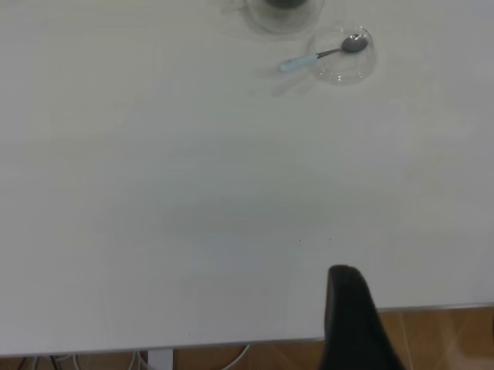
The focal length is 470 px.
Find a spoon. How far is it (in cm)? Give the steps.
Position in the image: (356, 42)
Edge pixels: (277, 66), (366, 40)
Apparent size = √((366 - 277)² + (66 - 40)²) = 93 px
Physical size ≈ 11.7 cm
Depth = focal length · physical size / apparent size = 470 · 11.7 / 93 = 59.1 cm
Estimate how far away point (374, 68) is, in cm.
58.1
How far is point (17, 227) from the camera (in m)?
0.487
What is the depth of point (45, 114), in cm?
54.5
